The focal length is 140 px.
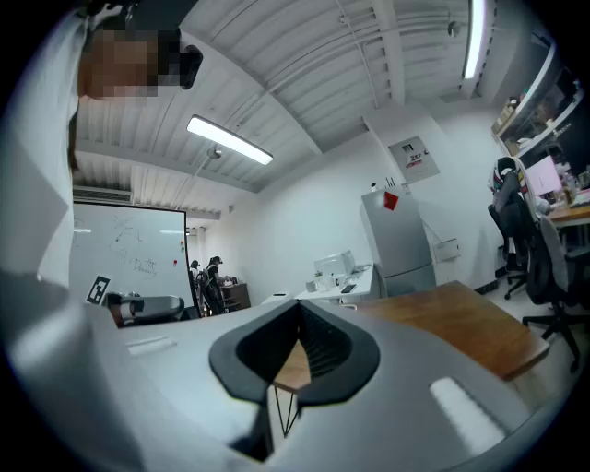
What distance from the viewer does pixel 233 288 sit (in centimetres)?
303.7

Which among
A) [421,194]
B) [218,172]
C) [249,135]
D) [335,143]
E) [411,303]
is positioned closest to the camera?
[411,303]

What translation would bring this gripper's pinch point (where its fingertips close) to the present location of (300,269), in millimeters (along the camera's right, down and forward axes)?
(64, 621, 2302)

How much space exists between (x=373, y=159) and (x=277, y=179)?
192.4cm

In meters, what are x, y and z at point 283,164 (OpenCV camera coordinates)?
(-0.297, -1.393, 2.706)

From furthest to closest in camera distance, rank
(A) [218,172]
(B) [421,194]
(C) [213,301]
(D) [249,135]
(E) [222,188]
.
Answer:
(E) [222,188] → (A) [218,172] → (D) [249,135] → (C) [213,301] → (B) [421,194]

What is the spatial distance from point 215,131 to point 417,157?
8.049 feet

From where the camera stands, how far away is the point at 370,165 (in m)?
1.840

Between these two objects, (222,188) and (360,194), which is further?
(222,188)

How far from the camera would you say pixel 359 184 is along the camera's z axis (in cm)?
191.8

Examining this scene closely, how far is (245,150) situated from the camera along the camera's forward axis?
161.6 centimetres

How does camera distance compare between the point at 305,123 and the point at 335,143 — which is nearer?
the point at 305,123

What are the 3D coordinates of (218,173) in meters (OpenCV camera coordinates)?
(-1.595, -1.159, 2.439)

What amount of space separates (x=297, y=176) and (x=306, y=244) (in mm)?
1332

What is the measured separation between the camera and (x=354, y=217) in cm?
193.9

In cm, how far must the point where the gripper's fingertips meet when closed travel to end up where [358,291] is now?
88.2

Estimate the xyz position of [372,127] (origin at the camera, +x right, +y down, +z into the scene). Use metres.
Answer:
(1.131, -1.569, 1.653)

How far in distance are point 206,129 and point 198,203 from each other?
110.60 inches

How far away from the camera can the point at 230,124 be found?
1530 millimetres

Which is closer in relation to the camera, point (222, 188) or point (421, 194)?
point (421, 194)

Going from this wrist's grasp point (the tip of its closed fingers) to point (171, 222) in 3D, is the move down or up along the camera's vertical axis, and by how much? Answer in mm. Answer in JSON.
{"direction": "up", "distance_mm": 138}

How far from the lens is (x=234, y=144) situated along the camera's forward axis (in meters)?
1.464

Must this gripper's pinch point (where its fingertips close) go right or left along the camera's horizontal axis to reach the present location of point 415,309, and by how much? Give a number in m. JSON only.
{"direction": "right", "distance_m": 0.488}

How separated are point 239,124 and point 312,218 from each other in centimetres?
183.4

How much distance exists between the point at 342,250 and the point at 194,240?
5.271 meters

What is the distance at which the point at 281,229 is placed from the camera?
2.721 m

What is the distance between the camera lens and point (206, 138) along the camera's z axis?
163.4cm
